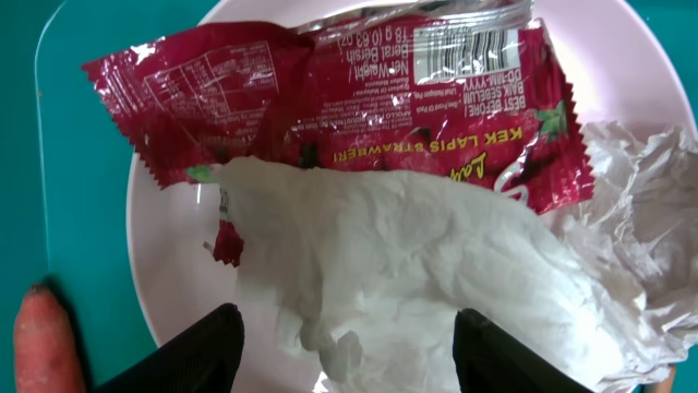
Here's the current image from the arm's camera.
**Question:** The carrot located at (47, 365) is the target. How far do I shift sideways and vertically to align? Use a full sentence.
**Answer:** You point straight at the carrot located at (47, 365) after moving 10.1 cm left and 3.1 cm down.

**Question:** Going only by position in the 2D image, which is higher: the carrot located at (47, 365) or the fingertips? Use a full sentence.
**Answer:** In the 2D image, the fingertips appear higher than the carrot located at (47, 365).

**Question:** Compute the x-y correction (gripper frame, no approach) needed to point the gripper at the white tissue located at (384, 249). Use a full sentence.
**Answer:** For the TCP to aim directly at the white tissue located at (384, 249), the required in-plane correction is 0.9 cm right and 2.3 cm up.

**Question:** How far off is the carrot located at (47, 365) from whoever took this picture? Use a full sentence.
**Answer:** The depth of the carrot located at (47, 365) is 11.8 cm.

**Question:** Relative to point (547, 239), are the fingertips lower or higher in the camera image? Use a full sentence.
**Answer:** In the camera image, the fingertips appear lower than point (547, 239).

